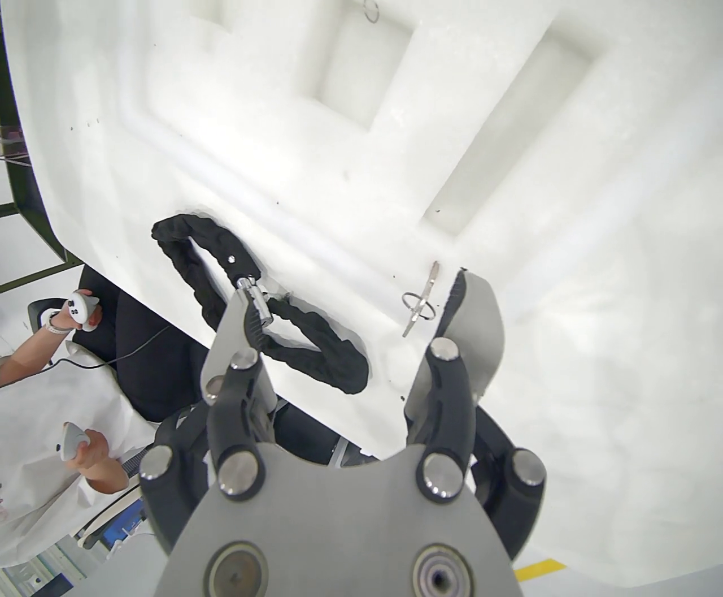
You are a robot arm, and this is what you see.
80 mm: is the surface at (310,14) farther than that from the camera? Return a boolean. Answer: true
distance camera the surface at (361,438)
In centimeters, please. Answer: 32.3 cm
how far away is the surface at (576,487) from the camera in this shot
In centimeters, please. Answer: 22.1 cm
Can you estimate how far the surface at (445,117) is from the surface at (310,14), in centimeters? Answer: 8.4 cm
